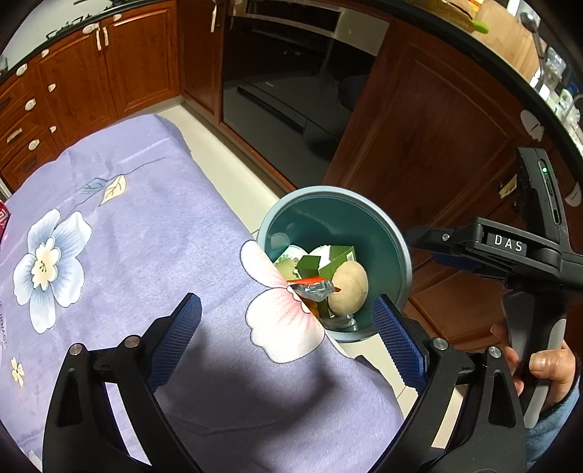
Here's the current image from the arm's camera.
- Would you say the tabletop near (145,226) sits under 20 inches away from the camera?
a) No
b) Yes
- b
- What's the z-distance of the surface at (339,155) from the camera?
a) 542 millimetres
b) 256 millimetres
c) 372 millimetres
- a
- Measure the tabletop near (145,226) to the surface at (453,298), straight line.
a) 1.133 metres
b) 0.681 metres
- b
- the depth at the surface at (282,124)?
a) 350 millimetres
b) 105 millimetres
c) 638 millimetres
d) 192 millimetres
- c
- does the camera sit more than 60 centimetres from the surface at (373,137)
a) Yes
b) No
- b
